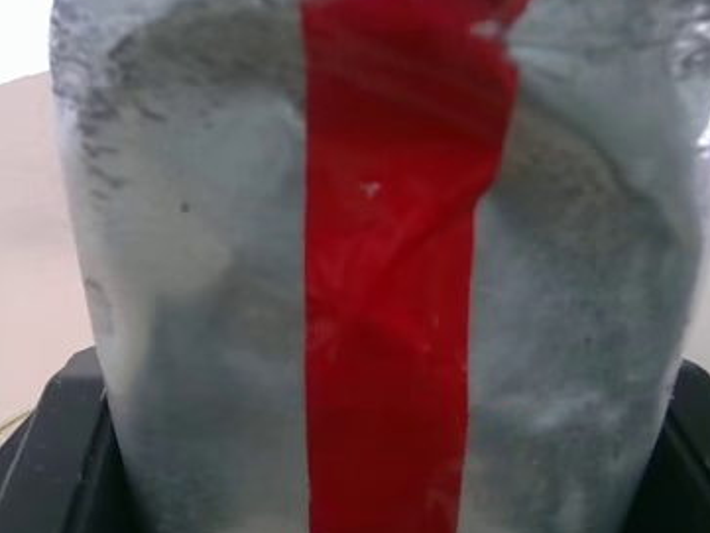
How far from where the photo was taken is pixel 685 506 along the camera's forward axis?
0.219ft

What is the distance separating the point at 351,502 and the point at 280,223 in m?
0.023

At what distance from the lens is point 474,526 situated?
63mm

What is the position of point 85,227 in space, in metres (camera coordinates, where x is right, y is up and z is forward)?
(-0.021, 0.003, 0.059)

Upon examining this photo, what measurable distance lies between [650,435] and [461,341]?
0.021m

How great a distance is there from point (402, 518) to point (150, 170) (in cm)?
3.4

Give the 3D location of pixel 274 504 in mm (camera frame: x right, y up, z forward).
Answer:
(-7, -19, 62)

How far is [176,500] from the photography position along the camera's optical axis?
2.54 inches

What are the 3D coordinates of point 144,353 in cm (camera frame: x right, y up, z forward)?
(-1.6, -0.7, 5.9)

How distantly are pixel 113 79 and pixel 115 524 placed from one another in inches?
1.49

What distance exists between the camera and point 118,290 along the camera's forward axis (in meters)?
0.058

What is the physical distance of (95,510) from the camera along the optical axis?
61 millimetres

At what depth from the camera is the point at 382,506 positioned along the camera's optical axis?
6.1 cm

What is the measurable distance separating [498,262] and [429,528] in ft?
0.075

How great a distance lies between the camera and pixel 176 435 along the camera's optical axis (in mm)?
61

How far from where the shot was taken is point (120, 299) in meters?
0.059

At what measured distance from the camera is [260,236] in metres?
0.055
